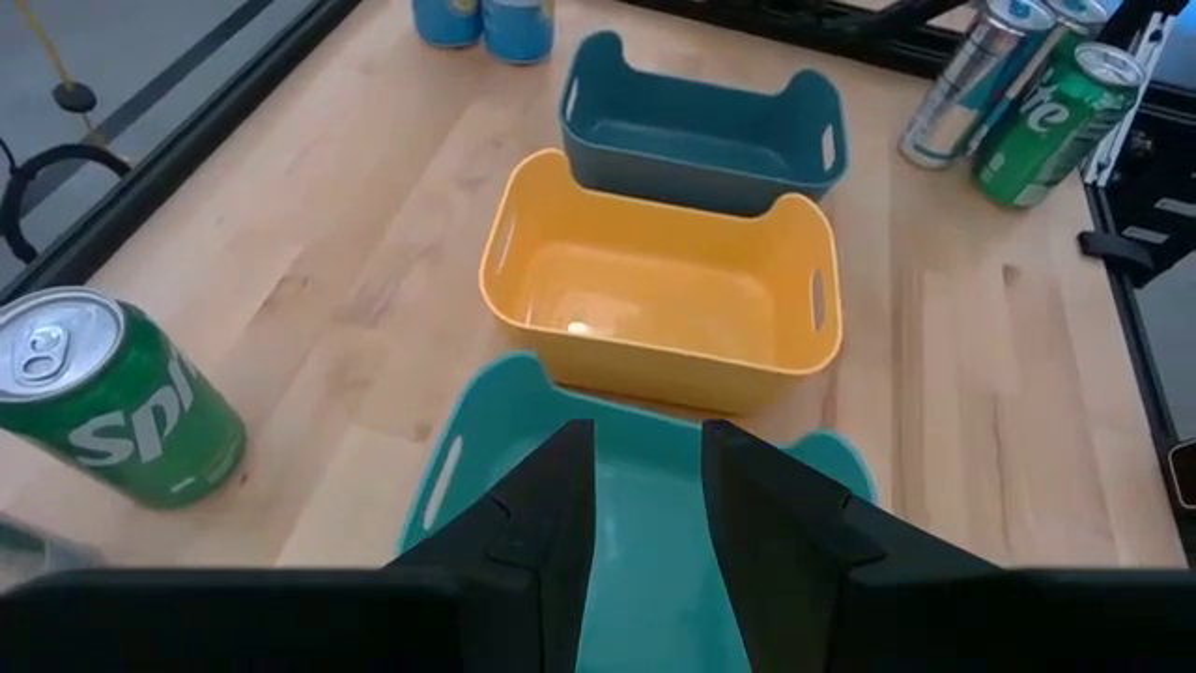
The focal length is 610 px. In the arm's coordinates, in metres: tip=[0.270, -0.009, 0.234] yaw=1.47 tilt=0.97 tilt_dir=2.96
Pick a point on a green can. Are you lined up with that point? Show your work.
Green can: pixel (113, 400)
Spot straight below the gripper: (568, 653)
Gap right in the image ~ -0.197 m
Gap up in the image ~ 0.074 m
Image right, in the arm's axes = (cos(yaw), sin(yaw)) = (cos(1.47), sin(1.47)) = (0.101, 0.995)
Image up, in the arm's axes = (-sin(yaw), cos(yaw)) = (-0.995, 0.101)
Move = gap right * image right + gap up * image up = -0.197 * (0.101, 0.995) + 0.074 * (-0.995, 0.101) = (-0.094, -0.189) m
New position = tip + move = (0.270, -0.009) + (-0.094, -0.189) = (0.176, -0.198) m
Distance to move = sqrt((-0.094)**2 + (-0.189)**2) = 0.211 m
Lined up (within 0.02 m)? 0.211 >= 0.02, so no
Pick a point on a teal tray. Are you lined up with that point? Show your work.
Teal tray: pixel (645, 505)
Spot straight below the gripper: (568, 653)
Gap right in the image ~ 0.043 m
Gap up in the image ~ 0.080 m
Image right, in the arm's axes = (cos(yaw), sin(yaw)) = (cos(1.47), sin(1.47)) = (0.101, 0.995)
Image up, in the arm's axes = (-sin(yaw), cos(yaw)) = (-0.995, 0.101)
Move = gap right * image right + gap up * image up = 0.043 * (0.101, 0.995) + 0.080 * (-0.995, 0.101) = (-0.075, 0.051) m
New position = tip + move = (0.270, -0.009) + (-0.075, 0.051) = (0.195, 0.042) m
Distance to move = sqrt((-0.075)**2 + 0.051**2) = 0.091 m
Lined up (within 0.02 m)? 0.091 >= 0.02, so no
